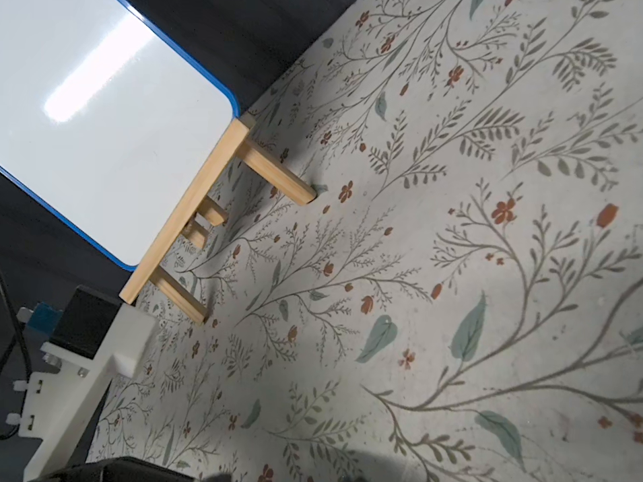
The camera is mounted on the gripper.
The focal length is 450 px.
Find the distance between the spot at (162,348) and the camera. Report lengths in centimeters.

55.7

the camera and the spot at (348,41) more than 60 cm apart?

No.

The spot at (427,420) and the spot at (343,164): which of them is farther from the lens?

spot at (343,164)

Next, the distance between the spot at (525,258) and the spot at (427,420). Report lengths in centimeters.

8.6

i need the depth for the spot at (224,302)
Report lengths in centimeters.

46.1

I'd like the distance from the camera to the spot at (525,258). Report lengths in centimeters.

22.0

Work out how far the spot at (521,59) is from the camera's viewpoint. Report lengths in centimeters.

27.2

